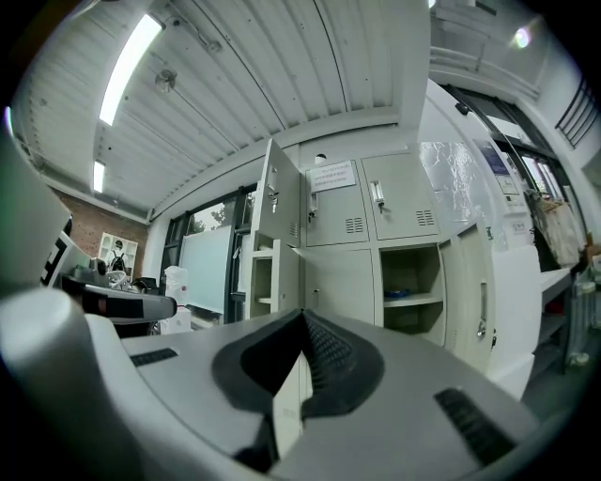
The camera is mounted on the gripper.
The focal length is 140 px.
lens-to-point at column 190, row 254 distance	228 centimeters
the point at column 206, row 312 distance to camera	187 centimeters
the point at column 351, row 280 observed depth	51 centimeters
the point at column 192, row 269 compared to the point at column 311, row 224, nearer	the point at column 311, row 224
the point at column 329, row 256 depth (from camera)	57 centimeters
depth reading for the point at column 404, row 330	65 centimeters
the point at column 190, row 254 ↔ the point at column 404, row 330 distance	320 centimeters
measured distance the point at column 206, row 312 to the point at column 311, row 224	235 centimeters
